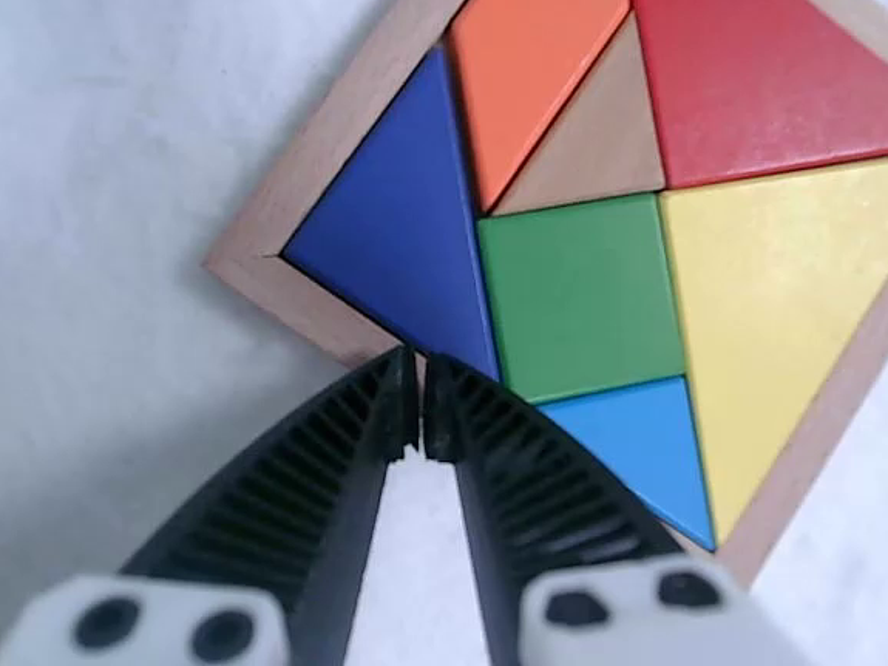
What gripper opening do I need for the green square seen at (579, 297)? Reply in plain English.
About 3.4 centimetres.
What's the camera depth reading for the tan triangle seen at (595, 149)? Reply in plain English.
Around 12.9 centimetres.
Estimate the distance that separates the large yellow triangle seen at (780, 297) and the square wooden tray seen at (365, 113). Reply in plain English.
Somewhere around 8.5 centimetres.
